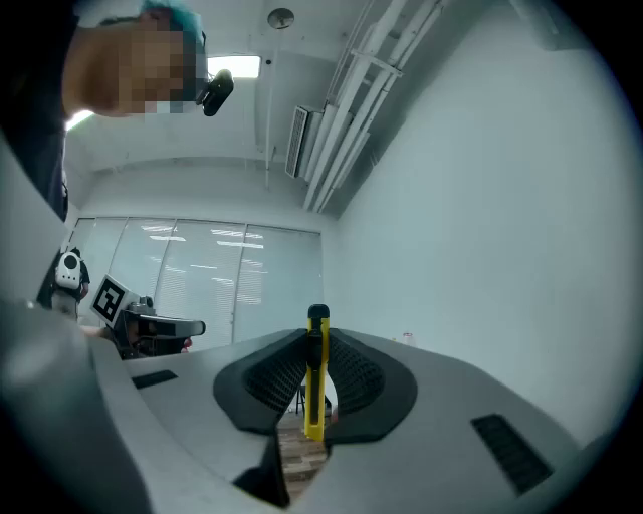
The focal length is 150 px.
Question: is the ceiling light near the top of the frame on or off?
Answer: The ceiling light is on.

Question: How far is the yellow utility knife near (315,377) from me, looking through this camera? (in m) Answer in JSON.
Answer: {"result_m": 0.10}

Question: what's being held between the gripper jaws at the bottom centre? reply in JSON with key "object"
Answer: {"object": "yellow and black utility knife"}

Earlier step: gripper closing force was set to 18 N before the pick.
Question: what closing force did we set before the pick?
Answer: The closing force was set to 18 N.

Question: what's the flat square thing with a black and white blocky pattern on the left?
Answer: a fiducial marker board

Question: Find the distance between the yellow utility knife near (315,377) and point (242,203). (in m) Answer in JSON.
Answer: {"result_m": 2.62}

